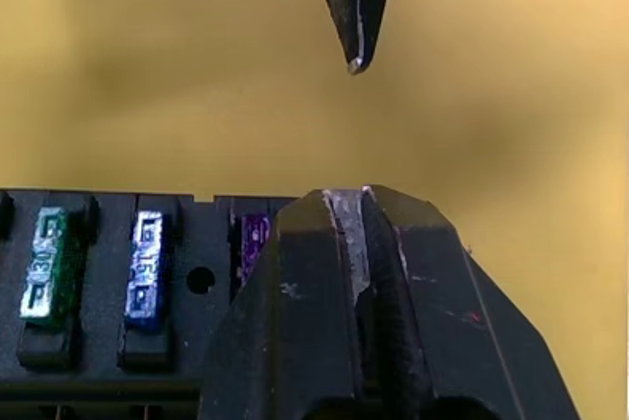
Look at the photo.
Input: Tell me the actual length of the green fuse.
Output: About 20 mm
